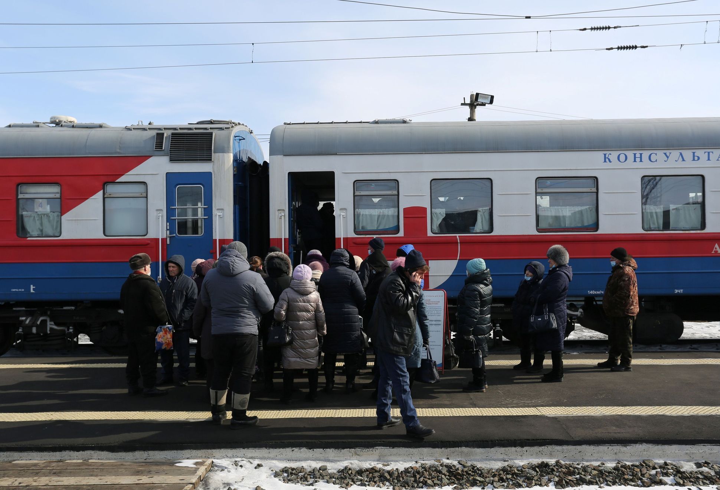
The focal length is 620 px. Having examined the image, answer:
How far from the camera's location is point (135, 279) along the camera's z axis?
707 centimetres

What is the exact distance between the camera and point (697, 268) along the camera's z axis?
9.52 meters

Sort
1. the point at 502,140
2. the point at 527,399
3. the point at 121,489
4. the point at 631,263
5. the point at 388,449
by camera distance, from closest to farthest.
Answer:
the point at 121,489
the point at 388,449
the point at 527,399
the point at 631,263
the point at 502,140

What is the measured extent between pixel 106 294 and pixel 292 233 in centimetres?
305

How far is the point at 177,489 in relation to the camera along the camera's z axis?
434 centimetres

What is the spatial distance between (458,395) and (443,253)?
9.71 ft

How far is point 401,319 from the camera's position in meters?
5.66

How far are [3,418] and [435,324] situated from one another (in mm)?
4675

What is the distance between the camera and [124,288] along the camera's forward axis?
7.15 m

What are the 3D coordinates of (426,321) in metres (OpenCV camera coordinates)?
(0.65, 0.74, 6.05)

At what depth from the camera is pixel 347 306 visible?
6.99m

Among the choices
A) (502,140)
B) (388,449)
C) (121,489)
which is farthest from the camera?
(502,140)

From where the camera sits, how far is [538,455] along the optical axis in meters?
5.11

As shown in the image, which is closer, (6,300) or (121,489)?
(121,489)

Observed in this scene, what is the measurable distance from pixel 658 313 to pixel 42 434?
28.6 feet

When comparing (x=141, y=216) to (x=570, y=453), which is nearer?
(x=570, y=453)

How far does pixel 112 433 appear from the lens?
18.7 ft

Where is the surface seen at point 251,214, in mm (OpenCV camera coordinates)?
(-1876, -536, 10711)

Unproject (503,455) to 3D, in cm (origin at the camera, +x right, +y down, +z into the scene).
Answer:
(119, 174, 513)

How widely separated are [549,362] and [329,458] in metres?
4.78

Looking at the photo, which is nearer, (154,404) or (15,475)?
(15,475)

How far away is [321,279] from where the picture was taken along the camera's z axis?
7051 millimetres

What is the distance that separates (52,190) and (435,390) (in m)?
6.79
